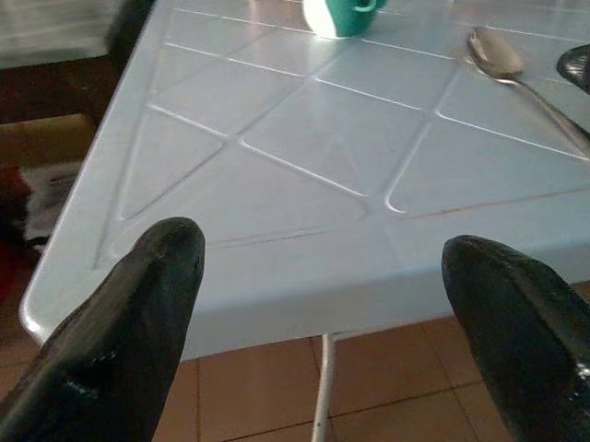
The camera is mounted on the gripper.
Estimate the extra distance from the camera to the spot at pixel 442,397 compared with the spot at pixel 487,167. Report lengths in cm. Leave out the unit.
60.3
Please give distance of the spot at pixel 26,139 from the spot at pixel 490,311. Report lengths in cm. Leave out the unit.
115.7
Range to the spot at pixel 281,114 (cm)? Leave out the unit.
26.1
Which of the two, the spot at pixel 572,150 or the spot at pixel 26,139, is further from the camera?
spot at pixel 26,139
